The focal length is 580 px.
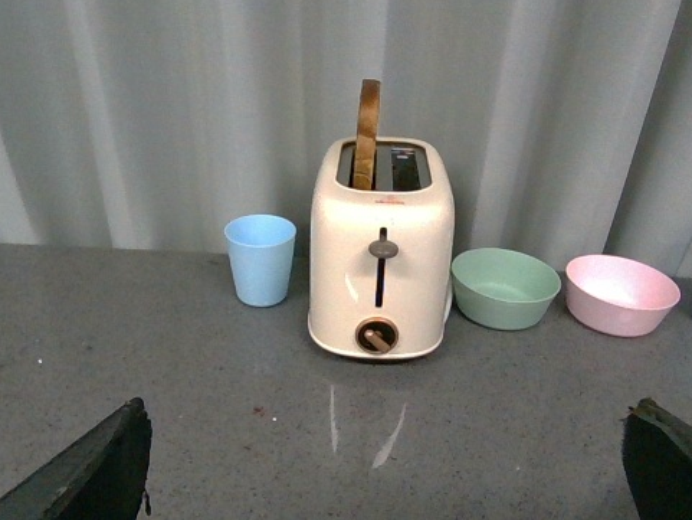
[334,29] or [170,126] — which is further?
[170,126]

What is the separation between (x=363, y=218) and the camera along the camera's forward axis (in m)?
0.483

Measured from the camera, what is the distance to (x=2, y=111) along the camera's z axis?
26.20 inches

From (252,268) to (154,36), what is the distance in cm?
28.1

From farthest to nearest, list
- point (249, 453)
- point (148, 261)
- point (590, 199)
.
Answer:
point (148, 261) → point (590, 199) → point (249, 453)

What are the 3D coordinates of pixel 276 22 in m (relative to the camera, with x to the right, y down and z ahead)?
(-0.074, -0.254, 0.632)

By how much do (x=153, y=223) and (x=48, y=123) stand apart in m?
0.171

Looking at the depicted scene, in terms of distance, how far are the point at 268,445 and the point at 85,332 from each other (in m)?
0.257

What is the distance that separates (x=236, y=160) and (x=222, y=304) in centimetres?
17.0

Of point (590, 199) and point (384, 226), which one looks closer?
point (384, 226)

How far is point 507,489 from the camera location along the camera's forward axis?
0.430 m

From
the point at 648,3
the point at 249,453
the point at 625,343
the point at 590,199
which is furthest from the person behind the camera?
the point at 590,199

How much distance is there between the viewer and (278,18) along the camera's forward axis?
2.065ft

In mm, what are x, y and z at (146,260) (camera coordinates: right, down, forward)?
(-257, 0, 732)

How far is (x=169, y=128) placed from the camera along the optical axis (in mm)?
699

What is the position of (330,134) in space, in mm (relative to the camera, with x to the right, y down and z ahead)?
(-19, -147, 693)

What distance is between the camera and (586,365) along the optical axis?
573mm

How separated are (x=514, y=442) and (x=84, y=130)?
1.947 feet

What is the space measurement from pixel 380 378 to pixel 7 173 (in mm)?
524

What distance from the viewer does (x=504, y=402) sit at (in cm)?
51.8

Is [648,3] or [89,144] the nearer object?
[648,3]

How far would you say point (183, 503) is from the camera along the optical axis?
1.324ft

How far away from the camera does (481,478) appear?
0.437 metres
